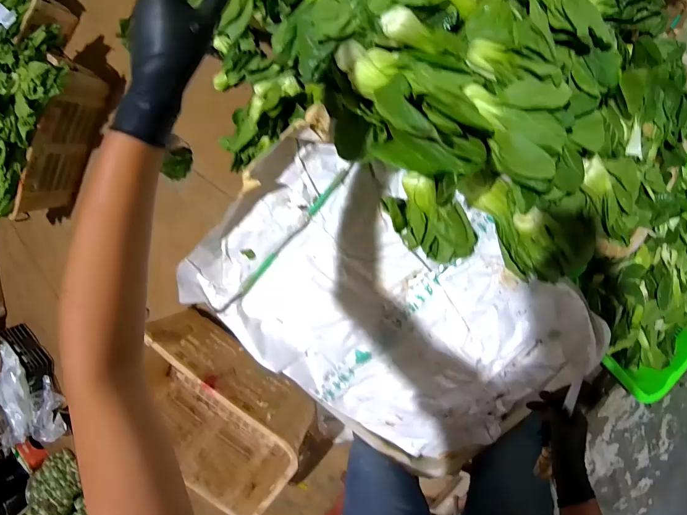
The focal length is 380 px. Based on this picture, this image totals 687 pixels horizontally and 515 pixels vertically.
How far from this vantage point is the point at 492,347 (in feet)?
2.083

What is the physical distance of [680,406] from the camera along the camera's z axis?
2.109ft

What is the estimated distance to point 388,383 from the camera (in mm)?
696

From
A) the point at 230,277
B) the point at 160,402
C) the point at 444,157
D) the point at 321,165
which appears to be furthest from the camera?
the point at 160,402

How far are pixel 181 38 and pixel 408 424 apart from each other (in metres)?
0.717

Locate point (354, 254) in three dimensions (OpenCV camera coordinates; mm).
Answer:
(19, -5, 669)

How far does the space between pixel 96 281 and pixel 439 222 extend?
0.490 m

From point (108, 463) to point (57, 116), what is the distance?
1.482 meters

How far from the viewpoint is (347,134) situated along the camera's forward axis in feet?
1.714

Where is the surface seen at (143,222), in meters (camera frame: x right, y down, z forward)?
(-0.147, -0.026, 0.251)

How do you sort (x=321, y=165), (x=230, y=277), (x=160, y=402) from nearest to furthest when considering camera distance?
(x=321, y=165), (x=230, y=277), (x=160, y=402)

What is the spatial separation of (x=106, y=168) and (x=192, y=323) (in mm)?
1171

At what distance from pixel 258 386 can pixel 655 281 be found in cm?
124.4

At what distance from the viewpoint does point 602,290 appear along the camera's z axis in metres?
0.742

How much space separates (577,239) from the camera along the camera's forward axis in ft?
1.823

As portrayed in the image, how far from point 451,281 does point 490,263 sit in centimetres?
7.6

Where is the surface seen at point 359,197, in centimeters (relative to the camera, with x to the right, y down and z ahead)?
(2.8, -10.3, 65.3)

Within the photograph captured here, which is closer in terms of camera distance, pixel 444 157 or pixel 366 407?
pixel 444 157

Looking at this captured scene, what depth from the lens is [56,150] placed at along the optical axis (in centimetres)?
119.8

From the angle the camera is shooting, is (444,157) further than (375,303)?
No

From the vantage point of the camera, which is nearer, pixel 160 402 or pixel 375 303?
pixel 375 303

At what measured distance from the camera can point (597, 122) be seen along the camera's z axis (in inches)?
16.00

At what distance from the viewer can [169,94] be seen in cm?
23.6
